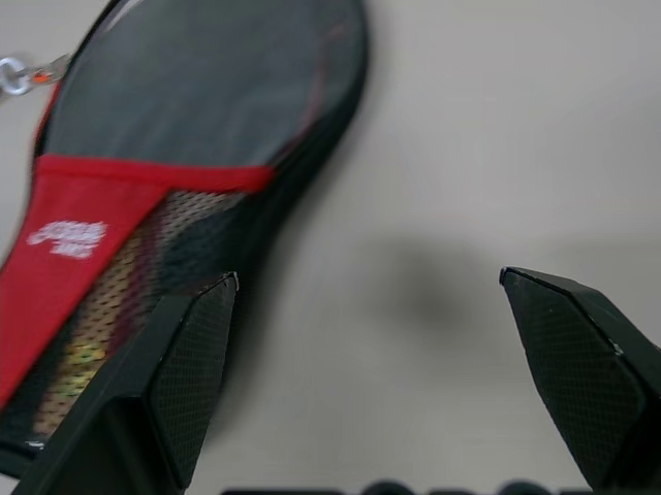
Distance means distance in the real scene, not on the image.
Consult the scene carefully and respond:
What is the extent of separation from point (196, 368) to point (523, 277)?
7.6cm

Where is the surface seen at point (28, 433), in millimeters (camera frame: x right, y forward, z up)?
(-110, 150, -69)

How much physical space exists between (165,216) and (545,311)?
0.494 feet

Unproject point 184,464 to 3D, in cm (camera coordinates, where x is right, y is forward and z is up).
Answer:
(-2.4, 6.9, -3.7)

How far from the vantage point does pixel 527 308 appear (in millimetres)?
94

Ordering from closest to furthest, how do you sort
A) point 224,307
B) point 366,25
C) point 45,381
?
point 224,307, point 45,381, point 366,25

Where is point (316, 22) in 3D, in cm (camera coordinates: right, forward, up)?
(-0.5, 21.8, 12.2)

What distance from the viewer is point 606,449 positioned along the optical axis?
0.217 ft

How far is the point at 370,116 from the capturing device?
0.193m

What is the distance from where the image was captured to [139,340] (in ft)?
0.223

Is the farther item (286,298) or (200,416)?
(286,298)

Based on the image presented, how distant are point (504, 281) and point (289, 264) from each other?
0.093 meters

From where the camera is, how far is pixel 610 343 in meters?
0.066

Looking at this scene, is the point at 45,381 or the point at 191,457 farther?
the point at 45,381

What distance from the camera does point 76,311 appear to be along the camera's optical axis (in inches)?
6.45

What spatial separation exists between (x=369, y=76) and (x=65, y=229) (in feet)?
0.526

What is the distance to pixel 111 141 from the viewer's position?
21.5cm

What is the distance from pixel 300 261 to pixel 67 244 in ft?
0.339

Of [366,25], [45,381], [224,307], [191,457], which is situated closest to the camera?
[191,457]

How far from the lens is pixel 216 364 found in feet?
0.288

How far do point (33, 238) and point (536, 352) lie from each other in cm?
20.7

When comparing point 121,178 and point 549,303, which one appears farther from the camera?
point 121,178

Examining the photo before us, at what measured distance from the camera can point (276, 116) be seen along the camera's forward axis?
0.198 meters
